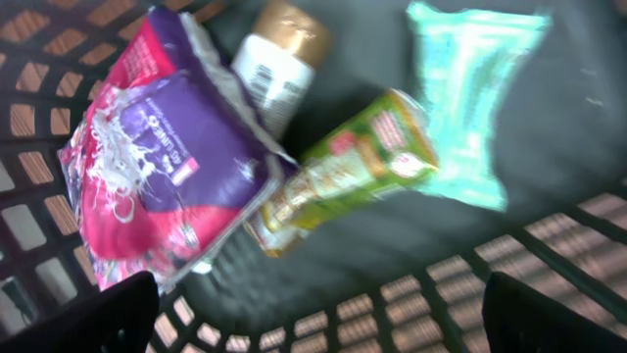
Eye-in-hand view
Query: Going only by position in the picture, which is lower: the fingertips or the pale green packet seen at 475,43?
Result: the fingertips
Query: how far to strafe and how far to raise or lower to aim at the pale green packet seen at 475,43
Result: right 99 mm, up 61 mm
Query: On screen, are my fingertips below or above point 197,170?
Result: below
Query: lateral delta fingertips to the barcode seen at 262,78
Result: left 32 mm
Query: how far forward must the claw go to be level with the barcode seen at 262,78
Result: 132 mm
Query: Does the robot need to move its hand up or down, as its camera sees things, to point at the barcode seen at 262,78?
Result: up
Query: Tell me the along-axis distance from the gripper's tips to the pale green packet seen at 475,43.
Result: 140 mm
